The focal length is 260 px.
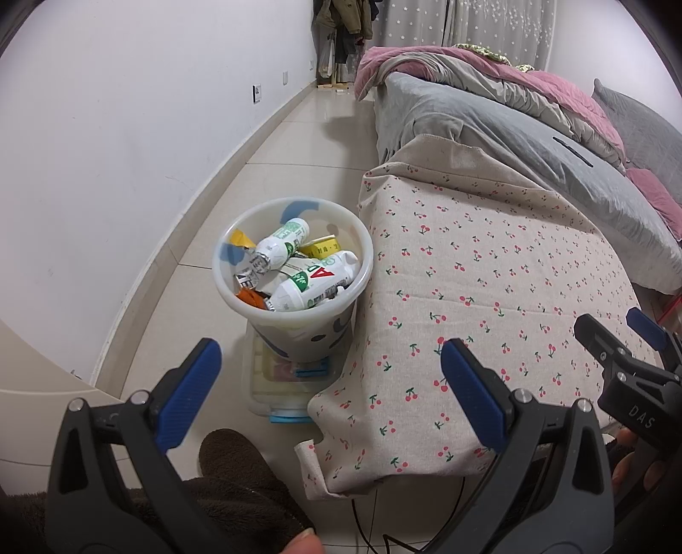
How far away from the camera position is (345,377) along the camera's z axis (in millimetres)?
297

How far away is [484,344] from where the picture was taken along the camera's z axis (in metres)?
0.21

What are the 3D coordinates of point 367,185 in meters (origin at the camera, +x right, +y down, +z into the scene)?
(0.059, -0.136, 0.410)

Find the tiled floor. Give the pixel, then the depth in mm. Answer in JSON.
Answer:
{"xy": [192, 277], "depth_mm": 638}

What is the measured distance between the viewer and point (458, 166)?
0.34 meters

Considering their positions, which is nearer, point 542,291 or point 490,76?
point 542,291

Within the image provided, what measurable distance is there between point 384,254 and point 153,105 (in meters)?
0.63

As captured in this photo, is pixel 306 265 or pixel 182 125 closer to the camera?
pixel 306 265

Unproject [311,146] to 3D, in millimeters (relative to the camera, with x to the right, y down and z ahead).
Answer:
(-90, -584, 1152)

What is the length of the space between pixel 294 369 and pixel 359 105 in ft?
6.30

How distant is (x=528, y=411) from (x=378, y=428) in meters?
0.14

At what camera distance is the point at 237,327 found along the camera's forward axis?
0.56 m

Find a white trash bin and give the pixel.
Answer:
(238, 294)

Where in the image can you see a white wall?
(105,149)

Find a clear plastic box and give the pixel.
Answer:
(281,383)

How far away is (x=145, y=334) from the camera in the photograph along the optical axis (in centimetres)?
52.0

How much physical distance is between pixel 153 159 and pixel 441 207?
641 mm

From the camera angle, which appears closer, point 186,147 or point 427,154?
point 427,154

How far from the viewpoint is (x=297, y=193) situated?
34.81 inches

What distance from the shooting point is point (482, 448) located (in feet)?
0.49

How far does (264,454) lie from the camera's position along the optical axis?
15.23 inches
